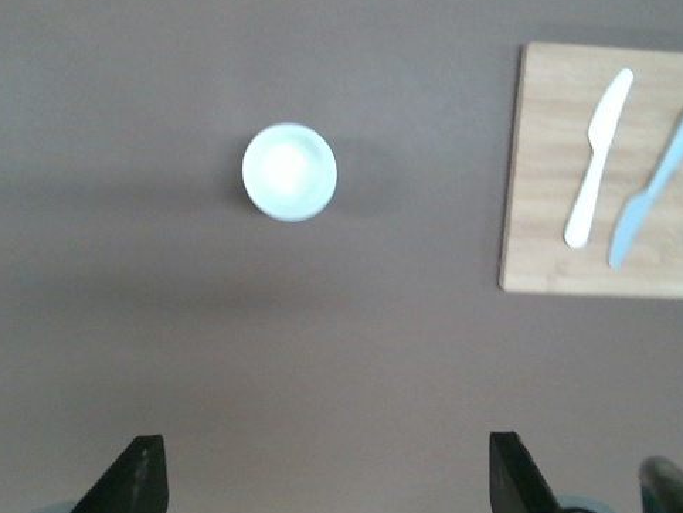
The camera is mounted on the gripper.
**I need the actual distance from pixel (430,189) to pixel (221,296), not the on-screen one.
A. 12.9 cm
B. 7.3 cm
C. 22.9 cm**
C

**camera to pixel (625,356) distance pls
A. 33.3 cm
B. 56.8 cm
C. 19.5 cm
D. 11.4 cm**
B

**Need depth of pixel (260,46) from the camera.
A. 102.2 cm
B. 49.9 cm**
B

**If I'm looking through this camera, how far away is pixel (401,55)?
A. 50.3 cm
B. 173.8 cm
C. 93.5 cm**
A

